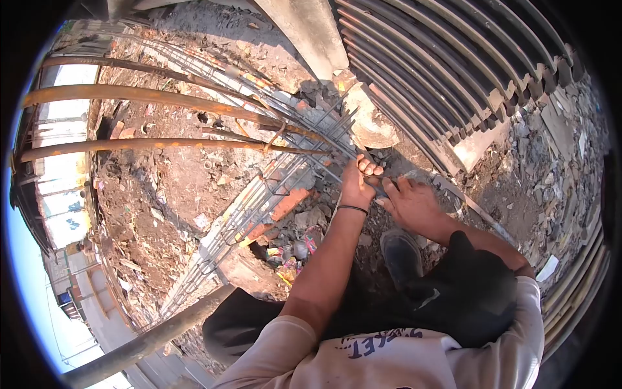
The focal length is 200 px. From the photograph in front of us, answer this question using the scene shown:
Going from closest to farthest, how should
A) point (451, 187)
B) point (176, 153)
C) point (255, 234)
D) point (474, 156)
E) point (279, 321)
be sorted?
1. point (279, 321)
2. point (474, 156)
3. point (451, 187)
4. point (255, 234)
5. point (176, 153)

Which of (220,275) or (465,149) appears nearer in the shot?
(465,149)

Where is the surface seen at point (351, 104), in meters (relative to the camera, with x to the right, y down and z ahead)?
(0.119, -0.301, 0.568)

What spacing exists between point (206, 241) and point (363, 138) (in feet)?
2.571

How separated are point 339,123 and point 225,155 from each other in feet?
1.717

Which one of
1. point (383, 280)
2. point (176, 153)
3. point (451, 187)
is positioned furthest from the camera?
point (176, 153)

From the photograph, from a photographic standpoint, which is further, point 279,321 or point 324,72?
point 324,72

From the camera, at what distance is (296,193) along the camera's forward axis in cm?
61.5

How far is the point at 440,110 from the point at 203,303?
0.942m

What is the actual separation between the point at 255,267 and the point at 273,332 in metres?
0.570

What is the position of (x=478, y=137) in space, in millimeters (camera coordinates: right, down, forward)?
(428, -162, 368)

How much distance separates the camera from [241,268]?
76.6 cm

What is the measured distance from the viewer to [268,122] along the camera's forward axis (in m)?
0.233

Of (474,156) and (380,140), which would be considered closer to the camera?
(474,156)

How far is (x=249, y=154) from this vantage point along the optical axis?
0.772 metres

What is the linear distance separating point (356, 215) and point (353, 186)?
61 millimetres

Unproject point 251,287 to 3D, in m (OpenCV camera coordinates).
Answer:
(-0.273, 0.381, 0.784)

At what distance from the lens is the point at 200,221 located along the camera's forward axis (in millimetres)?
860

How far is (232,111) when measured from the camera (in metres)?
0.175

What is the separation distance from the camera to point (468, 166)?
1.251ft

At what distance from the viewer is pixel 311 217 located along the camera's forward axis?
698 millimetres

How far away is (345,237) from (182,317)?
684 millimetres

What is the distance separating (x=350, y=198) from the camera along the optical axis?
406 millimetres
